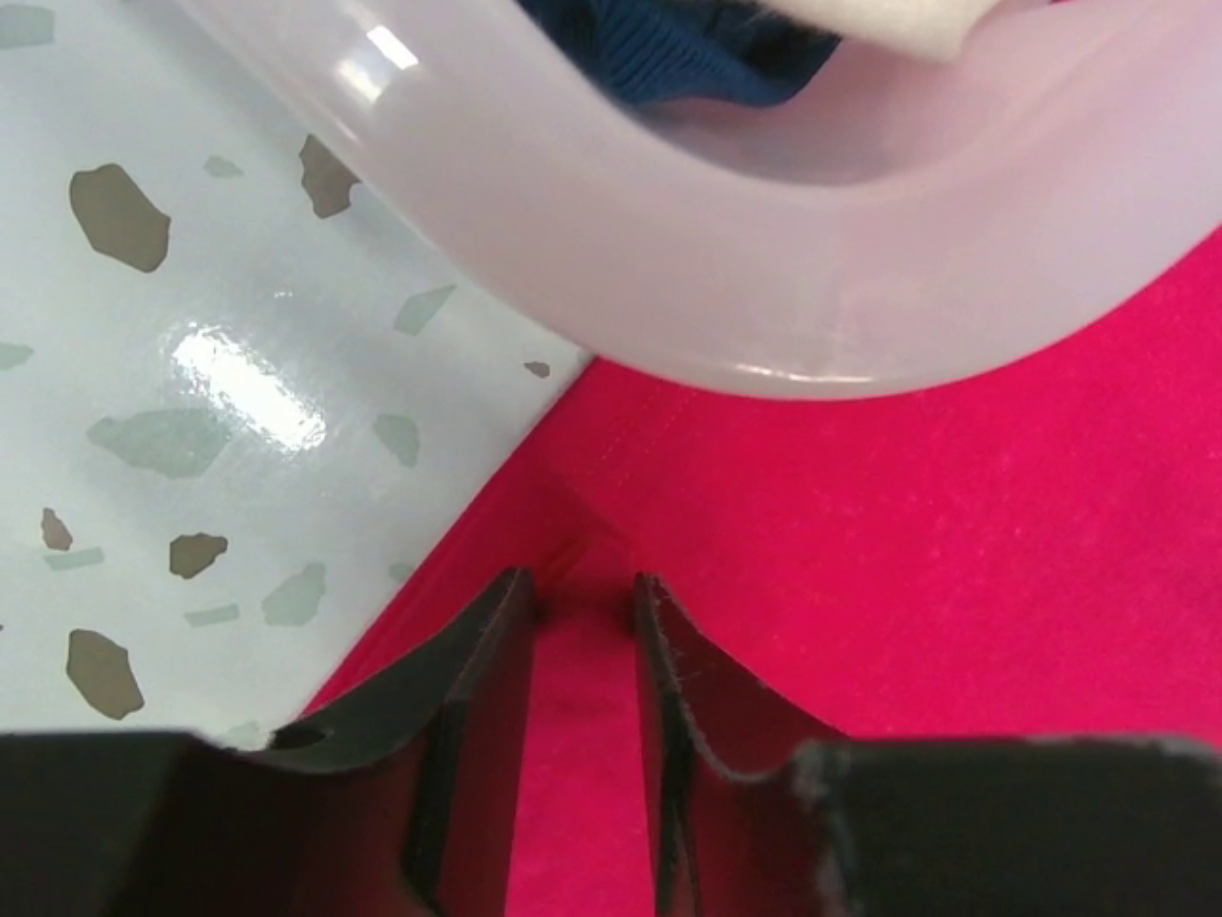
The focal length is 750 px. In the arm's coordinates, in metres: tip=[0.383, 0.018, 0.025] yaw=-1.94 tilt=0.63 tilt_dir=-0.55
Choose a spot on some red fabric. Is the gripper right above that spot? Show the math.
Red fabric: pixel (982, 554)
Spot straight below the gripper: (576, 564)
Error right in the image ~ 0.096 m
Error up in the image ~ -0.002 m
Image right, in the arm's axes = (cos(yaw), sin(yaw)) = (cos(-1.94), sin(-1.94)) = (-0.361, -0.933)
Image up, in the arm's axes = (-sin(yaw), cos(yaw)) = (0.933, -0.361)
Move = error right * image right + error up * image up = 0.096 * (-0.361, -0.933) + (-0.002) * (0.933, -0.361) = (-0.037, -0.089) m
Goal = tip + move = (0.383, 0.018) + (-0.037, -0.089) = (0.346, -0.071) m
Distance to move = sqrt((-0.037)**2 + (-0.089)**2) = 0.096 m
Lined up (within 0.02 m)? 0.096 >= 0.02, so no
